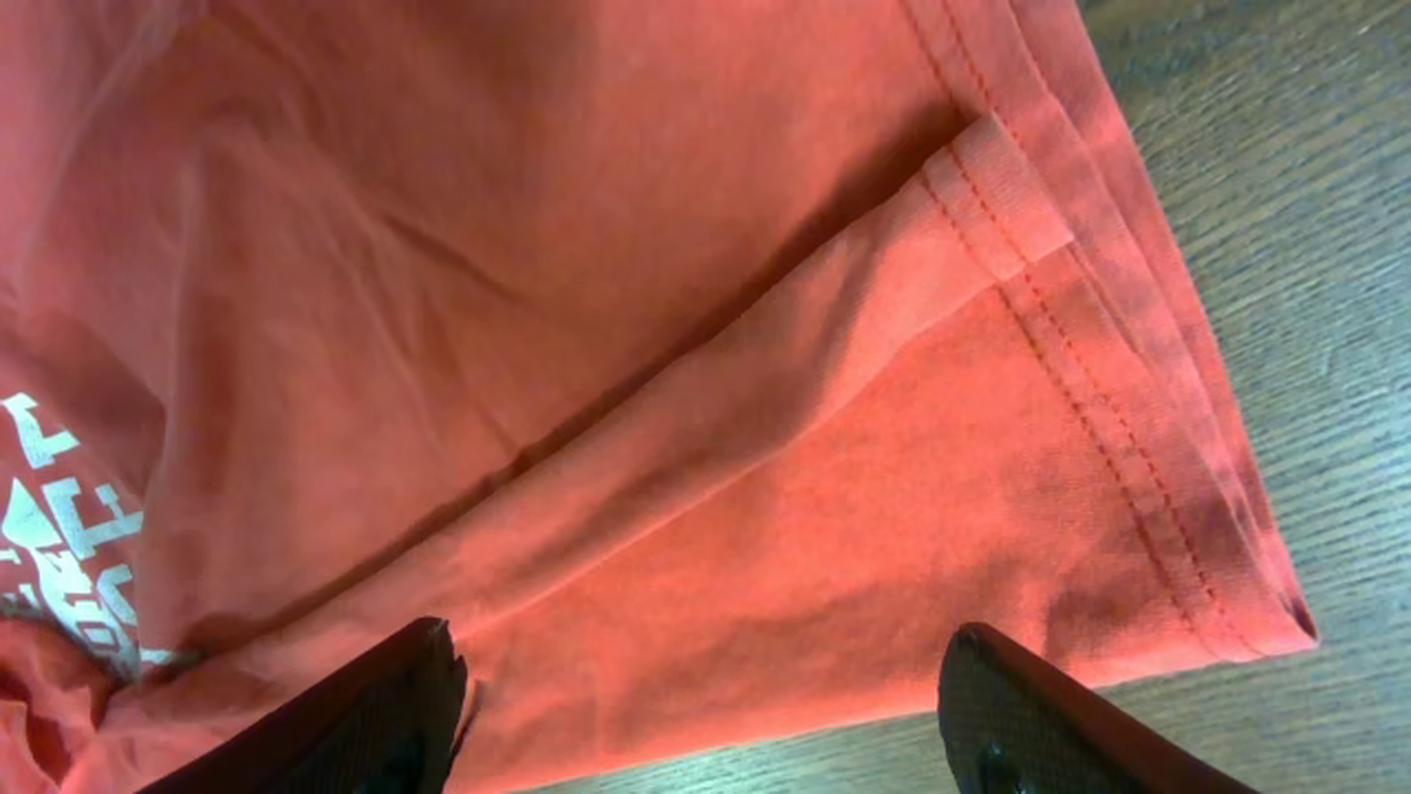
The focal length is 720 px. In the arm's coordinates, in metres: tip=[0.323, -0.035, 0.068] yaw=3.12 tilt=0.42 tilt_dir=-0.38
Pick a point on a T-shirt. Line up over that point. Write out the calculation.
T-shirt: at (620, 329)
Spot straight below the gripper: (831, 461)
Error right in the picture ≈ -0.053 m
Error up in the picture ≈ 0.026 m
Picture right, in the arm's axes = (cos(yaw), sin(yaw)) = (cos(3.12), sin(3.12)) = (-1.000, 0.022)
Picture up, in the arm's axes = (-sin(yaw), cos(yaw)) = (-0.022, -1.000)
Move = error right × picture right + error up × picture up = -0.053 × (-1.000, 0.022) + 0.026 × (-0.022, -1.000) = (0.052, -0.027) m
Target = tip + move = (0.323, -0.035) + (0.052, -0.027) = (0.375, -0.062) m
Distance to move = √(0.052² + (-0.027)²) = 0.059 m
Lined up already (within 0.02 m)? 0.059 ≥ 0.02, so no
